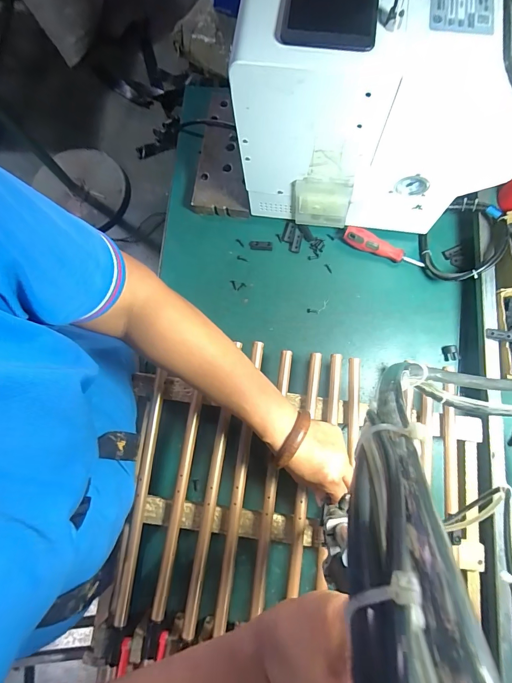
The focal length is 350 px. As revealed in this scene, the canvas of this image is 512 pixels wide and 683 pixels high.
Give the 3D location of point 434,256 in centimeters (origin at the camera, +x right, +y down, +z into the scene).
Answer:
(30.9, -14.9, 58.0)

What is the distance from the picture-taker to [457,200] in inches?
20.76

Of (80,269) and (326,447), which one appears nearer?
(80,269)

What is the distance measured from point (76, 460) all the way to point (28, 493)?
0.045 metres

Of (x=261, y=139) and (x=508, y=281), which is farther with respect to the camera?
(x=508, y=281)

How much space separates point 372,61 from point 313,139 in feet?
0.334

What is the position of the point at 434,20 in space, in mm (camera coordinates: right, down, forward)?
(173, -312, 323)

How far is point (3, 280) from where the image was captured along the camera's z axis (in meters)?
0.221

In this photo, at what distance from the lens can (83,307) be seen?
290mm

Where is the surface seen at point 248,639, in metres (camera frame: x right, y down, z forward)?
(-0.004, 0.187, 0.220)

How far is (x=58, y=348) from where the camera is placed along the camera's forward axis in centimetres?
29.5

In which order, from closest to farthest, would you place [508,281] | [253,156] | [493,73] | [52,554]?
[52,554] → [493,73] → [253,156] → [508,281]

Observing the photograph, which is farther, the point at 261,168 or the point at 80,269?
the point at 261,168

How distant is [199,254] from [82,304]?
0.355 meters

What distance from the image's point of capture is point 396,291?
1.876 ft

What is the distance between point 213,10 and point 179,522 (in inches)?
52.43

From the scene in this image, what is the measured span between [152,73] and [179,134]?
5.220 feet

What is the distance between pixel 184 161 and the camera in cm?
67.6

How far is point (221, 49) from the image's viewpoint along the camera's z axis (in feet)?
3.345

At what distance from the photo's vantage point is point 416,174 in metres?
0.439

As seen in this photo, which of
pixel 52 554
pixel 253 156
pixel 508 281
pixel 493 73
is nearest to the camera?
pixel 52 554

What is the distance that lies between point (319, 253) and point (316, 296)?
0.262 ft

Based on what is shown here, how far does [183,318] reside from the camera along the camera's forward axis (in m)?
0.359
